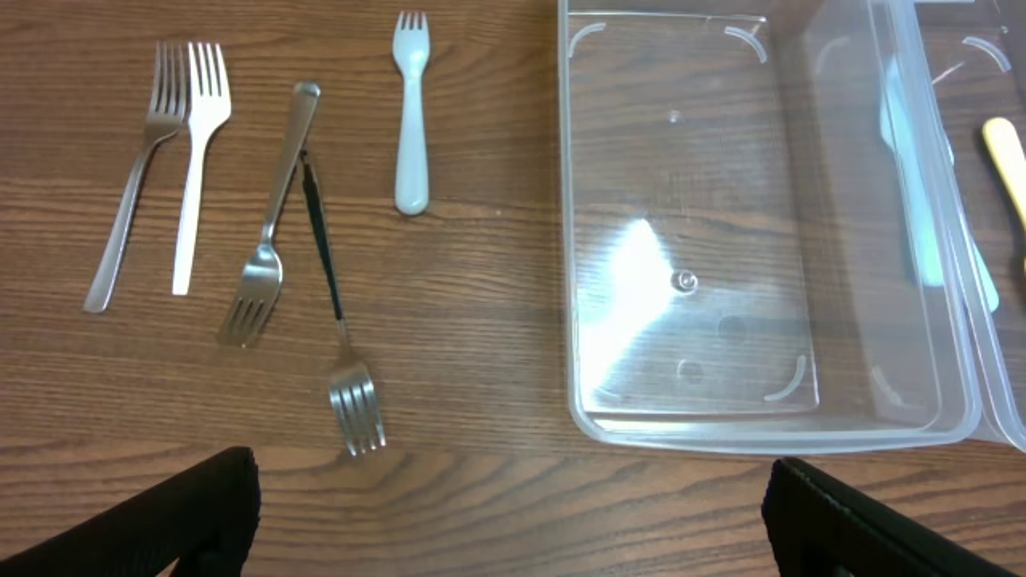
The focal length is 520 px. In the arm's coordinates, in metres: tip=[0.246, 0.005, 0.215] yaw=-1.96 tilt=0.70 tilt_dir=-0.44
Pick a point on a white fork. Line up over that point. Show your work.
White fork: pixel (212, 96)
Going straight down, the gripper lands at: (495, 437)
Error right in the picture ≈ -0.198 m
Error up in the picture ≈ 0.222 m
Picture right, in the arm's axes = (cos(yaw), sin(yaw)) = (cos(-1.96), sin(-1.96)) = (-0.379, -0.925)
Picture up, in the arm's axes = (-sin(yaw), cos(yaw)) = (0.925, -0.379)
Move = error right × picture right + error up × picture up = -0.198 × (-0.379, -0.925) + 0.222 × (0.925, -0.379) = (0.280, 0.099) m
New position = tip + move = (0.246, 0.005) + (0.280, 0.099) = (0.526, 0.104) m
Distance to move = √(0.280² + 0.099²) = 0.297 m
Lined up before moving (within 0.02 m)? 0.297 ≥ 0.02, so no
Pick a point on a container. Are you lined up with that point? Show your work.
Container: pixel (778, 306)
Going straight down, the gripper lands at: (495, 437)
Error right in the picture ≈ 0.183 m
Error up in the picture ≈ 0.083 m
Picture right, in the arm's axes = (cos(yaw), sin(yaw)) = (cos(-1.96), sin(-1.96)) = (-0.379, -0.925)
Picture up, in the arm's axes = (-sin(yaw), cos(yaw)) = (0.925, -0.379)
Move = error right × picture right + error up × picture up = 0.183 × (-0.379, -0.925) + 0.083 × (0.925, -0.379) = (0.007, -0.201) m
New position = tip + move = (0.246, 0.005) + (0.007, -0.201) = (0.253, -0.196) m
Distance to move = √(0.007² + (-0.201)²) = 0.201 m
Lined up (within 0.02 m)? 0.201 ≥ 0.02, so no
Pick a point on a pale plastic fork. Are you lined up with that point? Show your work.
Pale plastic fork: pixel (411, 42)
Going straight down, the gripper lands at: (495, 437)
Error right in the picture ≈ -0.065 m
Error up in the picture ≈ 0.269 m
Picture right, in the arm's axes = (cos(yaw), sin(yaw)) = (cos(-1.96), sin(-1.96)) = (-0.379, -0.925)
Picture up, in the arm's axes = (-sin(yaw), cos(yaw)) = (0.925, -0.379)
Move = error right × picture right + error up × picture up = -0.065 × (-0.379, -0.925) + 0.269 × (0.925, -0.379) = (0.273, -0.042) m
New position = tip + move = (0.246, 0.005) + (0.273, -0.042) = (0.519, -0.037) m
Distance to move = √(0.273² + (-0.042)²) = 0.276 m
Lined up (within 0.02 m)? 0.276 ≥ 0.02, so no
